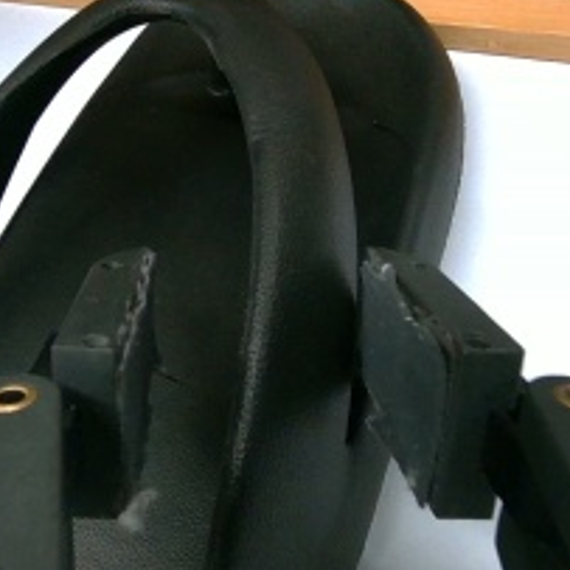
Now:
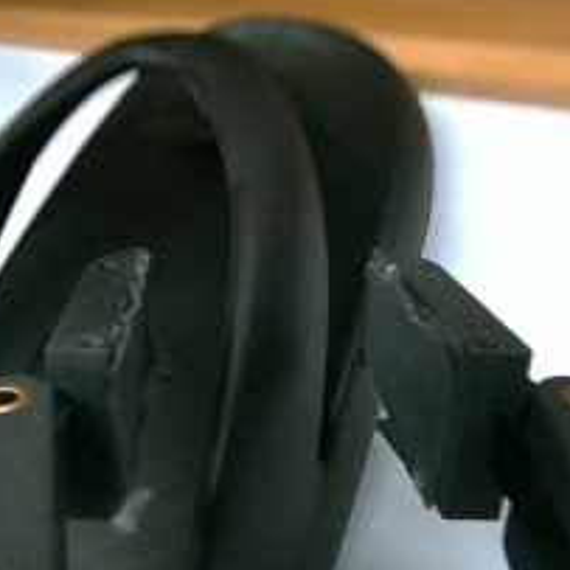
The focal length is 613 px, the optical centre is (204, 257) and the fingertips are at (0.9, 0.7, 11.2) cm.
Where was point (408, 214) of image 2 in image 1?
[437, 180]
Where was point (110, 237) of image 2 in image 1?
[118, 202]
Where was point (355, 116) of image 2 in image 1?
[377, 72]
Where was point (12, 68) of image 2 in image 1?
[11, 24]
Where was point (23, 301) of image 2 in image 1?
[25, 272]
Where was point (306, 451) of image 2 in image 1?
[334, 435]
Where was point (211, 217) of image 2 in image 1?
[226, 183]
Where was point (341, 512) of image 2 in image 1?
[367, 502]
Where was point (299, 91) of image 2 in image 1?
[318, 43]
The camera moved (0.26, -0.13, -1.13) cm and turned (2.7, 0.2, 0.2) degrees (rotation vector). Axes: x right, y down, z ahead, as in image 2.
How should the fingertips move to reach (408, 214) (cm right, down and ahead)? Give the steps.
Match in image 1: (437, 180)
Lens distortion: small
Corrected for the turn = (437, 180) rotated by (-2.7, -0.2, -0.2) degrees = (433, 208)
Parallax in x = 433 - 408 = 25 px
Pixels from centre = 433 - 204 = 229 px
Depth = (focal length × move right - pixels from centre × move ahead) / parallax = (613 × 0.26 - 229 × (-1.13)) / 25 = (159.38 - (-258.77)) / 25 = 418.15 / 25 = 16.7 cm
Right of the camera = (x - centre x) × depth / focal length = (408 - 204) × 16.7 / 613 = 5.6 cm
Down from the camera = (y - centre y) × depth / focal length = (214 - 257) × 16.7 / 613 = -1.2 cm
From the fingertips = (right, down, depth) - fingertips = (5.6, -1.2, 16.7) - (0.9, 0.7, 11.2) = (4.7, -1.9, 5.5) cm
Between the fingers? no
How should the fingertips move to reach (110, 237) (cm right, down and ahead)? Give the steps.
Match in image 1: (118, 202)
Lens distortion: small
Corrected for the turn = (118, 202) rotated by (-2.7, -0.2, -0.2) degrees = (116, 231)
Parallax in x = 116 - 110 = 6 px, too small to triangulate
Estimated depth ≈ 19.0 cm
Right of the camera = (x - centre x) × depth / focal length = (110 - 204) × 19.0 / 613 = -2.9 cm
Down from the camera = (y - centre y) × depth / focal length = (237 - 257) × 19.0 / 613 = -0.6 cm
From the fingertips = (right, down, depth) - fingertips = (-2.9, -0.6, 19.0) - (0.9, 0.7, 11.2) = (-3.8, -1.3, 7.8) cm
Between the fingers? no
